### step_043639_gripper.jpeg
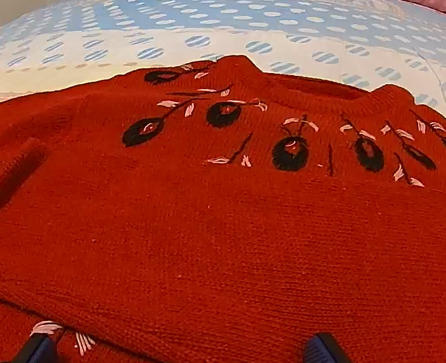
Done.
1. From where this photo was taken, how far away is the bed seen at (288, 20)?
approx. 50.3 cm
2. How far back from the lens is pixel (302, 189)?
approx. 17.3 cm
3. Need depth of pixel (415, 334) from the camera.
approx. 10.8 cm
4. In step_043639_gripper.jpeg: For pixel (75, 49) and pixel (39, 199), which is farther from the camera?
pixel (75, 49)
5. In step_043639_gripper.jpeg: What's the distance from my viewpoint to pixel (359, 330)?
approx. 11.1 cm
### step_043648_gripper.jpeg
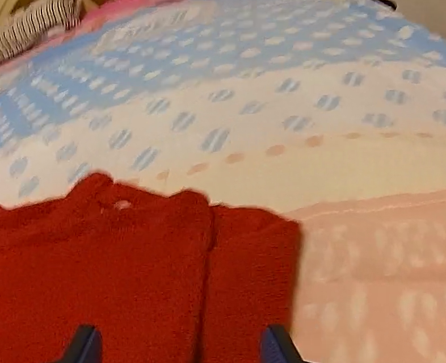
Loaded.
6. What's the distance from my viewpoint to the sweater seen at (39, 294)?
approx. 20.6 cm
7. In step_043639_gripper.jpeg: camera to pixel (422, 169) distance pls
approx. 19.3 cm
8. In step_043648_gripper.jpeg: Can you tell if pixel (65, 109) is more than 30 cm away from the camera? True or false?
true
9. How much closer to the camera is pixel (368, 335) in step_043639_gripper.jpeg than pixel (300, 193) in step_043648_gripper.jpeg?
12.7 cm
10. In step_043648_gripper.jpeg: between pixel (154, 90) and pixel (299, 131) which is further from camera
pixel (154, 90)
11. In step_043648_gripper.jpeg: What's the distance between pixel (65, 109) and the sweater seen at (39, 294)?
approx. 35.6 cm
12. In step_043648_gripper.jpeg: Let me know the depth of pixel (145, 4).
approx. 115.5 cm
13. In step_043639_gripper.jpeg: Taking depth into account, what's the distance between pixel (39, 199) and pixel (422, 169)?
approx. 22.3 cm
